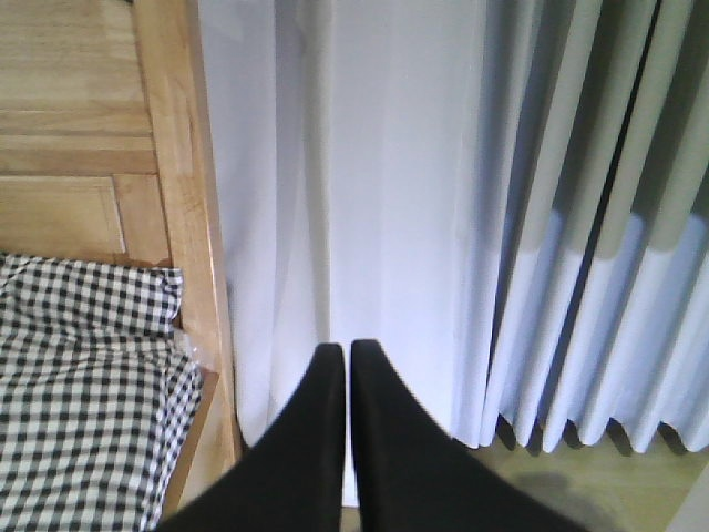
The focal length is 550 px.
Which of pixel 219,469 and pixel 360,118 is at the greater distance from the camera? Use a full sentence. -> Of pixel 219,469 and pixel 360,118, the one farther from the camera is pixel 219,469.
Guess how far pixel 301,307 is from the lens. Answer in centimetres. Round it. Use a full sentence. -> The picture puts pixel 301,307 at a depth of 99 cm.
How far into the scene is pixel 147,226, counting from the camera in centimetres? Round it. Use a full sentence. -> Seen from the camera, pixel 147,226 lies at a depth of 79 cm.
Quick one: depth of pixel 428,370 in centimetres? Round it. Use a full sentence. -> The distance from the camera to pixel 428,370 is 104 cm.
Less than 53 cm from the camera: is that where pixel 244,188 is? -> No.
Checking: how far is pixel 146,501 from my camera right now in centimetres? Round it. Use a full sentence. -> The z-distance from the camera to pixel 146,501 is 58 cm.
